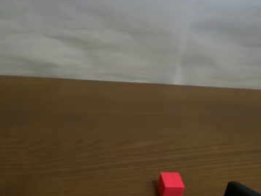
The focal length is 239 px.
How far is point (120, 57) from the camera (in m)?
0.630
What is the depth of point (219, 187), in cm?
34.2
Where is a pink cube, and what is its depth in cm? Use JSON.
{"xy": [171, 185], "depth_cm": 30.4}
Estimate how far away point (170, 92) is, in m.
0.631
